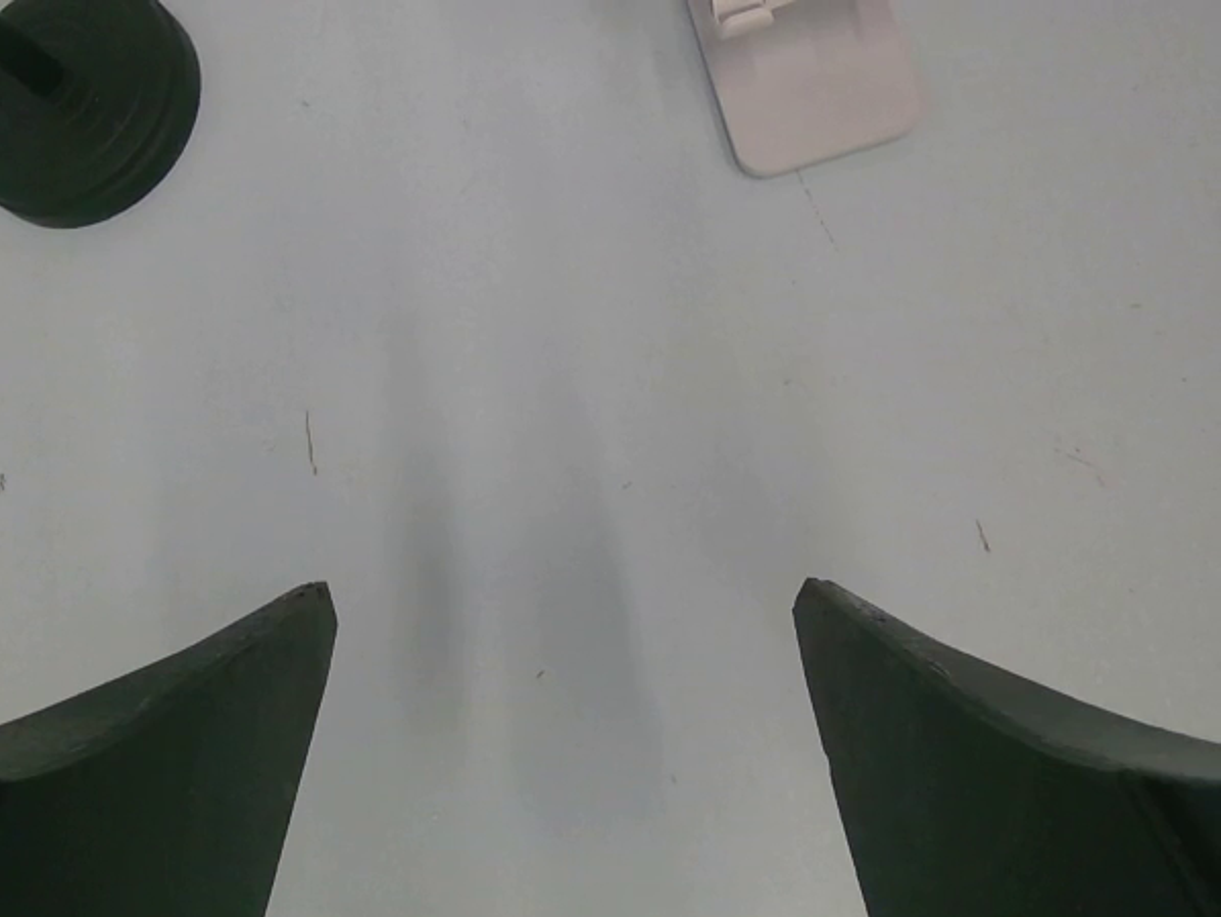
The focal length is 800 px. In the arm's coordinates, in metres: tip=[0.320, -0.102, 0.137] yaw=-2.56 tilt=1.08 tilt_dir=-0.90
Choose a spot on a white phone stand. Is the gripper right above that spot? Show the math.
White phone stand: pixel (803, 92)
Spot straight below the gripper: (637, 617)
Error right in the image ≈ 0.065 m
Error up in the image ≈ 0.183 m
Image right, in the arm's axes = (cos(yaw), sin(yaw)) = (cos(-2.56), sin(-2.56)) = (-0.836, -0.549)
Image up, in the arm's axes = (-sin(yaw), cos(yaw)) = (0.549, -0.836)
Move = error right × image right + error up × image up = 0.065 × (-0.836, -0.549) + 0.183 × (0.549, -0.836) = (0.046, -0.189) m
Goal = tip + move = (0.320, -0.102) + (0.046, -0.189) = (0.366, -0.291) m
Length of the move = √(0.046² + (-0.189)²) = 0.195 m
Lined up (within 0.02 m)? 0.195 ≥ 0.02, so no
